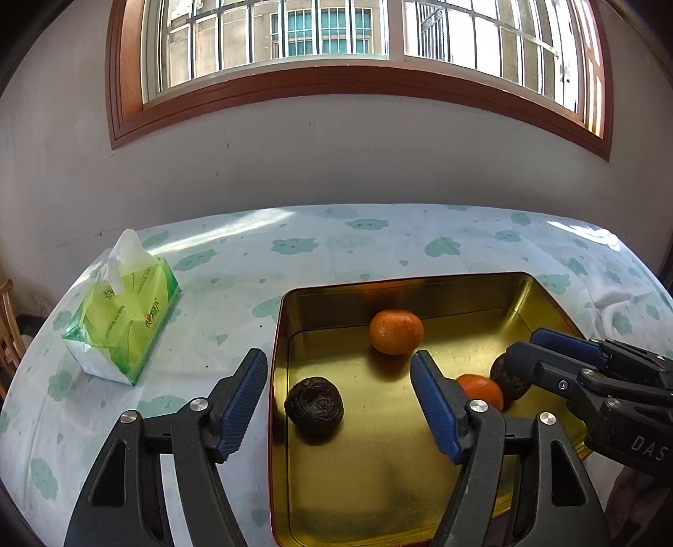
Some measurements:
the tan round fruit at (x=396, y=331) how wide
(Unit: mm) 41
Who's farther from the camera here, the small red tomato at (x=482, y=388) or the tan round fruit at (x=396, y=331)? tan round fruit
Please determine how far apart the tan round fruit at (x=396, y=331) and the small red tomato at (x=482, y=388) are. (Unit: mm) 75
